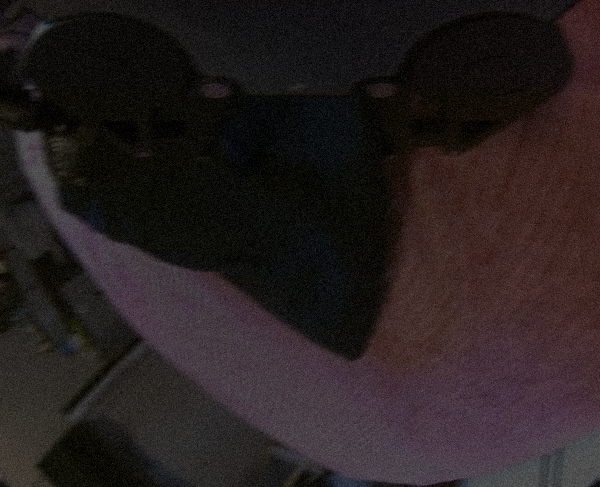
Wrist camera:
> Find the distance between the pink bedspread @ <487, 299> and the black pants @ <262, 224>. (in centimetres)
17.4 centimetres
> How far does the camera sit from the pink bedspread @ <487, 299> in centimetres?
17.3 centimetres
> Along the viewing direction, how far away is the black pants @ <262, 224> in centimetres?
18.6 centimetres
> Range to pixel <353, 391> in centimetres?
29.2 centimetres
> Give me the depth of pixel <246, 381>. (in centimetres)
39.8 centimetres
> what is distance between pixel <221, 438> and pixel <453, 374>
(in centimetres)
185.4 centimetres
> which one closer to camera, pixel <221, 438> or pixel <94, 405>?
pixel <94, 405>
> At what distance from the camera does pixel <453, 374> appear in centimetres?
21.8 centimetres
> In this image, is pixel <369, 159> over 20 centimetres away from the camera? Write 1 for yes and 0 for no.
0
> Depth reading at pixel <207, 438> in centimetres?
143.1 centimetres
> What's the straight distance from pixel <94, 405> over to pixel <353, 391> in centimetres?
172.1 centimetres
